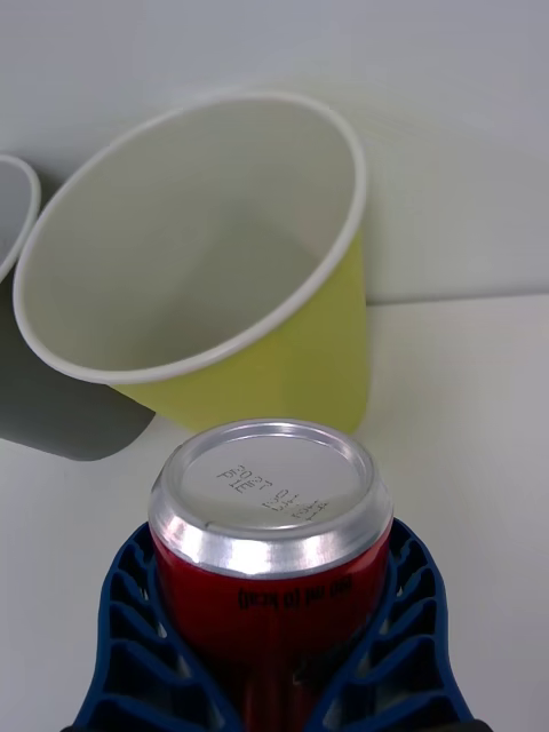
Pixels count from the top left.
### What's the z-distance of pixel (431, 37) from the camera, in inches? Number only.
9.5

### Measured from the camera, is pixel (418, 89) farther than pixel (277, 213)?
no

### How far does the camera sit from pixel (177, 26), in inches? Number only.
10.0

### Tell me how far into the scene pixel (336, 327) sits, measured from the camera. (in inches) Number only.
9.3

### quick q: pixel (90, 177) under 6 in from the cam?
no

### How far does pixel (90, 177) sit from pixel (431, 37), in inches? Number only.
8.8

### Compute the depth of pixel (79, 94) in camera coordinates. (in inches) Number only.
11.8

